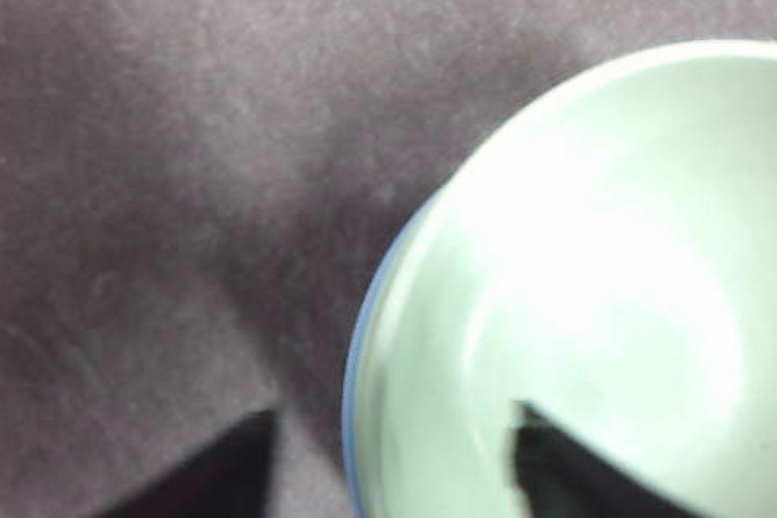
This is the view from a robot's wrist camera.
forward gap from the fingertips along the gripper's axis to the pale green bowl at (661,261): 81 millimetres
wrist-cam TCP alignment to the pale green bowl at (661,261): right 75 millimetres, up 4 millimetres
